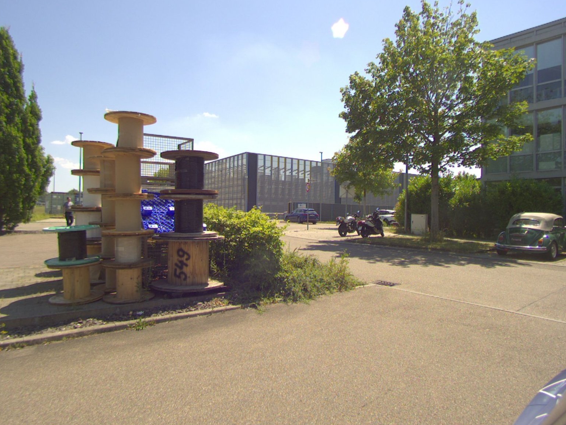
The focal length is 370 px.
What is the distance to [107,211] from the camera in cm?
612

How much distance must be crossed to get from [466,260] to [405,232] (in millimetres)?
9582

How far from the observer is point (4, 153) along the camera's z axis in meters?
15.5

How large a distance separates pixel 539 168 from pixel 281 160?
36390 millimetres

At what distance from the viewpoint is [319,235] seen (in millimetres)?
18935

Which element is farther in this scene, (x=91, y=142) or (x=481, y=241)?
(x=481, y=241)

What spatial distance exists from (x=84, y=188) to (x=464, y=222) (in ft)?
60.1

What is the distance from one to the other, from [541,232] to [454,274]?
17.5 feet

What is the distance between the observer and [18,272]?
7.45m

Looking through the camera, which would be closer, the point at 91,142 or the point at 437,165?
the point at 91,142

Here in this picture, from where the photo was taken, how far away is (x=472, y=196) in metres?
19.5

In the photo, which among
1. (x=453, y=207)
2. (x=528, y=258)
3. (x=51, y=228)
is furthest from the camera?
(x=453, y=207)

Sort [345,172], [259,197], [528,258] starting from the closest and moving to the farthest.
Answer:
[528,258], [345,172], [259,197]

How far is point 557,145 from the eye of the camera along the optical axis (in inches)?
799

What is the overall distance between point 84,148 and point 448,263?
964 centimetres

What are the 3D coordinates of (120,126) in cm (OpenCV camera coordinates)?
(-254, -129, 555)

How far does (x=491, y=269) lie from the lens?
32.1ft

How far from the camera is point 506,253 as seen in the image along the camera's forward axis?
1315cm

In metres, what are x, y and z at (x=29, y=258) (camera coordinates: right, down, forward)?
(-6.77, 1.19, 9.32)

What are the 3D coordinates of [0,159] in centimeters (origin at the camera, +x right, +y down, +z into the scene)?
(-1247, -226, 1533)

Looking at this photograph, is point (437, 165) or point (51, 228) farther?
point (437, 165)

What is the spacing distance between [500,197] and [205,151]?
56.0 feet

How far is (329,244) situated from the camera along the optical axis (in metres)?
15.0
